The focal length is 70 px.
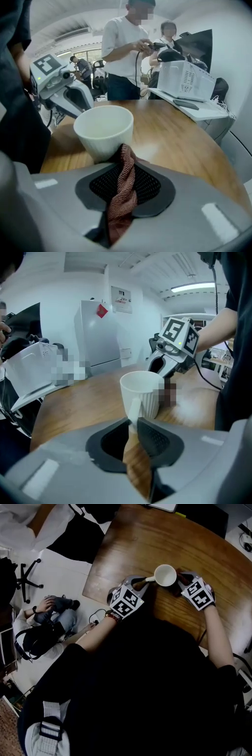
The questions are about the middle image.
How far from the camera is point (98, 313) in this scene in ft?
2.413

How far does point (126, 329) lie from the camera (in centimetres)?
137.3

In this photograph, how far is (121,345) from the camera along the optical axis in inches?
56.59

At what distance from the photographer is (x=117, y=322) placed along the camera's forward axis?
1224mm

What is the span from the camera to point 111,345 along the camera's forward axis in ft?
3.285

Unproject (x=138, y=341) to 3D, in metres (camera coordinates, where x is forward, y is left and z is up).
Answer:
(1.664, -0.306, 0.870)

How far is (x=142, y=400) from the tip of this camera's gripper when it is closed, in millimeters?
28

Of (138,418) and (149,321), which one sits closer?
(138,418)

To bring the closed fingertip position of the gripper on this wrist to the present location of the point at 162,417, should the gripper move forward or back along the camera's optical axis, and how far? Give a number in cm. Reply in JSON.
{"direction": "forward", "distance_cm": 5.4}

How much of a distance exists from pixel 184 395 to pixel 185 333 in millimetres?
206

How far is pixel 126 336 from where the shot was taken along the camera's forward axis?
4.686 ft

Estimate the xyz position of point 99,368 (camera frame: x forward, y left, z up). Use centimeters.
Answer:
(101.2, 36.2, 12.8)

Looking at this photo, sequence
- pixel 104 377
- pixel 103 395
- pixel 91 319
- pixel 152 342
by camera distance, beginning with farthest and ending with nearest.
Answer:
1. pixel 152 342
2. pixel 91 319
3. pixel 104 377
4. pixel 103 395

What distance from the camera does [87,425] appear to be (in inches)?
6.29

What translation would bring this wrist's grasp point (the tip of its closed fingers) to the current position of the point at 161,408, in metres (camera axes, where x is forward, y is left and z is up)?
(0.080, -0.085, -0.032)

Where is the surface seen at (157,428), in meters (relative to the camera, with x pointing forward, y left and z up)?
(0.067, -0.034, -0.055)

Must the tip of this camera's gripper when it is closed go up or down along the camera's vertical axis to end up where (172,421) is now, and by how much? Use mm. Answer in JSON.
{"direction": "down", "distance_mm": 52}

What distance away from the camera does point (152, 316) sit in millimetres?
1637

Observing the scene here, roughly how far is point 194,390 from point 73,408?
17.67 inches

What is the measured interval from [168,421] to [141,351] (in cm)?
185.3

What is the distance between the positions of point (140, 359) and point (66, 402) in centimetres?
184.2

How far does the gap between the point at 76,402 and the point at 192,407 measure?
38.8cm

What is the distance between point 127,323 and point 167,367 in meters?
1.606

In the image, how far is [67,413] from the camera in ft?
0.636

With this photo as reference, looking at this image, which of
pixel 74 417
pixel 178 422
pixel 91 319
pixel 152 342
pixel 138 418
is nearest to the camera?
pixel 138 418

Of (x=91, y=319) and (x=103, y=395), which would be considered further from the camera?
(x=91, y=319)

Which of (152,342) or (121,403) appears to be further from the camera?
(152,342)
